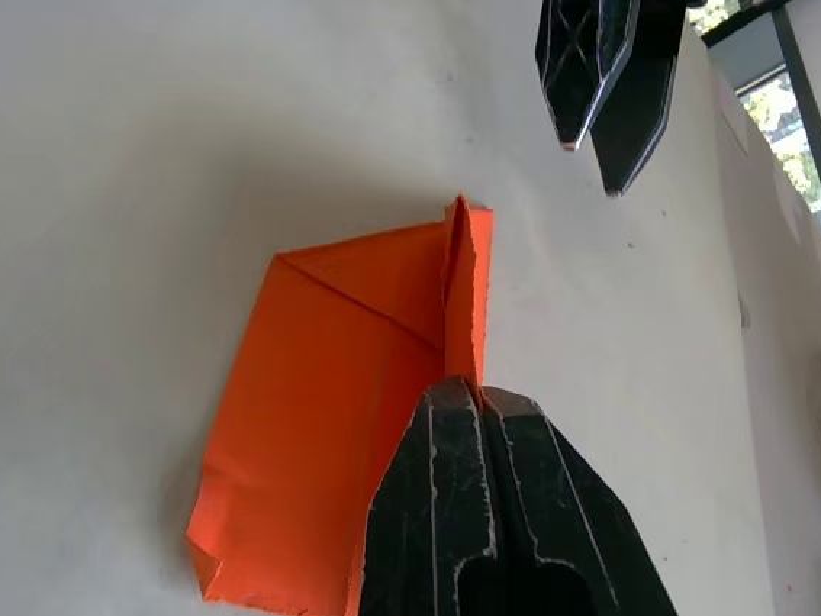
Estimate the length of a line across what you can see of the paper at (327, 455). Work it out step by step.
True span ≈ 10.4 cm
Edge pixels: (273, 611), (408, 228)
Span in the image = √((408 − 273)² + (611 − 228)²) = 406 px
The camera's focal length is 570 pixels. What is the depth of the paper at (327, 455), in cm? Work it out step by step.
Distance = focal length × true span / span in the image = 570 × 10.4 / 406 = 14.6 cm
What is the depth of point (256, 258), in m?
0.137
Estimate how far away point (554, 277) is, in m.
0.224
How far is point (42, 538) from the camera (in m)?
0.091
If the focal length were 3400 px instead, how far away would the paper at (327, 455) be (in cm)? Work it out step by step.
Distance = focal length × true span / span in the image = 3400 × 10.4 / 406 = 87.1 cm
